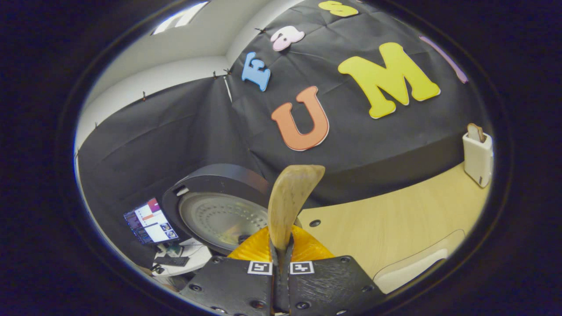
Q: Tell me the distance from the viewpoint to pixel (401,179). Measure in millimeters. A rough figure will do.
A: Looks like 476 mm.
Q: I want to know how far pixel (280,188) is from pixel (358,107). Measure in millimeters. A rough figure will do.
A: About 591 mm, straight-line.
Q: Pixel (321,212) — depth in millimeters? A rough figure will do.
A: I'd estimate 668 mm.
Q: Say whether pixel (357,211) is located less than 300 mm from the camera that shot this. Yes or no?
A: No
Q: Pixel (339,70) or pixel (280,188), which one's closer?
A: Pixel (280,188), I think.
Q: Next, the distance between pixel (321,212) and pixel (357,211). Measure in millimeters. A rough figure will do.
A: I get 192 mm.
Q: Give the depth of pixel (399,190) relative to the camera. Measure in millimeters. A rough figure will do.
A: About 445 mm from the camera.
